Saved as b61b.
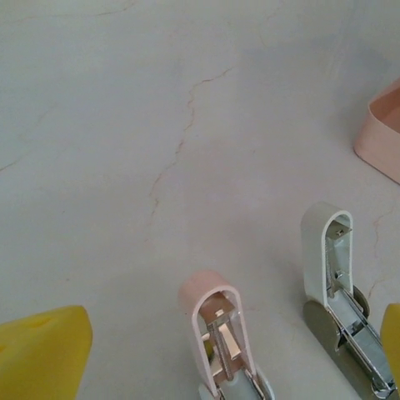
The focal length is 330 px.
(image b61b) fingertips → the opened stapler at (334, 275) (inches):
4.0
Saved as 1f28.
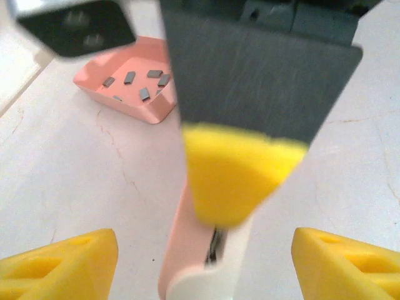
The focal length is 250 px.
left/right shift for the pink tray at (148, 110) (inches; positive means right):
-2.8
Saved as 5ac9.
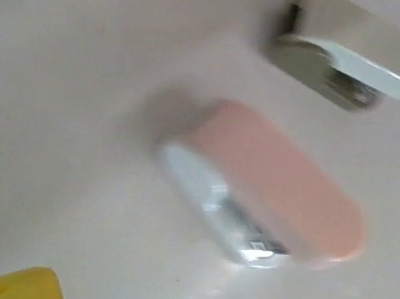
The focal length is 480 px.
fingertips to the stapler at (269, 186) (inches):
2.1
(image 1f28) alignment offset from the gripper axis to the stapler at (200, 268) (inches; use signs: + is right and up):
(-0.1, -0.3)
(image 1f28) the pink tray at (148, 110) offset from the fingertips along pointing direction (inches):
9.3
